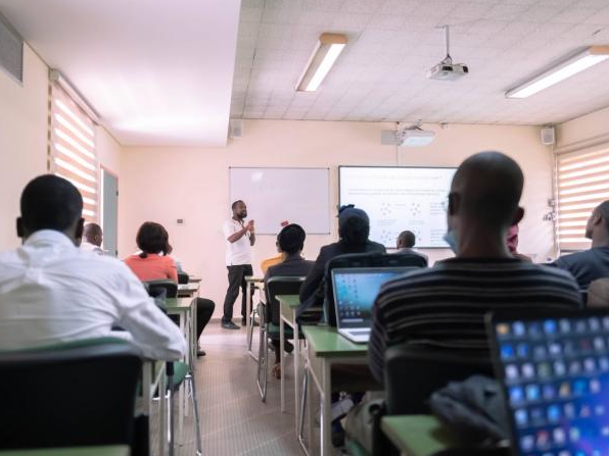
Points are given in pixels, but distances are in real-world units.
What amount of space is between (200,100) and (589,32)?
3.55 meters

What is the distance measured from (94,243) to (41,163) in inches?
33.4

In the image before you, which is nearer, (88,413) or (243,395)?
(88,413)

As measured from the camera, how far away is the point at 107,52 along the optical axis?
12.5ft

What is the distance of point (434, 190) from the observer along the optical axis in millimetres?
7676

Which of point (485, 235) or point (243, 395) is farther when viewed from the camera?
point (243, 395)

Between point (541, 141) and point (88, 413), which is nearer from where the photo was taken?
point (88, 413)

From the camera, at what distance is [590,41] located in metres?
4.64

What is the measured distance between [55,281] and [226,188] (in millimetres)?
6107

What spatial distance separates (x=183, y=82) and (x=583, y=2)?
3254 mm

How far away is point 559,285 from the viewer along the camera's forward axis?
1.21 meters

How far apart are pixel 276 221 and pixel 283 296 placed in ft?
13.5

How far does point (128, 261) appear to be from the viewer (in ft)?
11.4

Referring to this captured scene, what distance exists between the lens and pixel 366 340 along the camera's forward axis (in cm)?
179

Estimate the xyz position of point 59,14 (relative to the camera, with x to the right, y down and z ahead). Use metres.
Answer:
(-1.54, -1.34, 3.19)

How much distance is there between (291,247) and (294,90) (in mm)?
2802

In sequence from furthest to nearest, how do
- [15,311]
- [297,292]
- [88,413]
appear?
1. [297,292]
2. [15,311]
3. [88,413]

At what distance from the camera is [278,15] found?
4022 millimetres

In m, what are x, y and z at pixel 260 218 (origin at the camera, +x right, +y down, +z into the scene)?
(-0.64, -0.13, 7.33)

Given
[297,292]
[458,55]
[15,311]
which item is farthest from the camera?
[458,55]

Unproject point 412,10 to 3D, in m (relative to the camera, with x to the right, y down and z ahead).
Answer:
(0.83, -1.67, 3.93)

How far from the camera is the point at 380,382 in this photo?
4.29 feet

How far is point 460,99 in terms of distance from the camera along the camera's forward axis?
6462 millimetres
